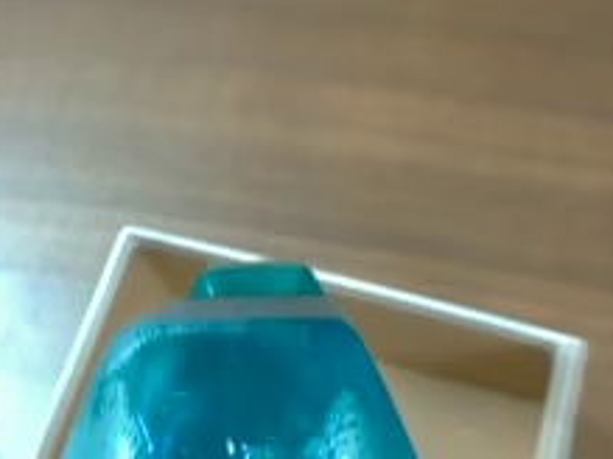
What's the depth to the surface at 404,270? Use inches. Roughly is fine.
18 in.
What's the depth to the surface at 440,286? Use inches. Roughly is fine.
18 in.
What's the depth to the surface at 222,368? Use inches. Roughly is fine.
3 in.
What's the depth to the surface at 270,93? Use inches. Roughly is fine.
20 in.
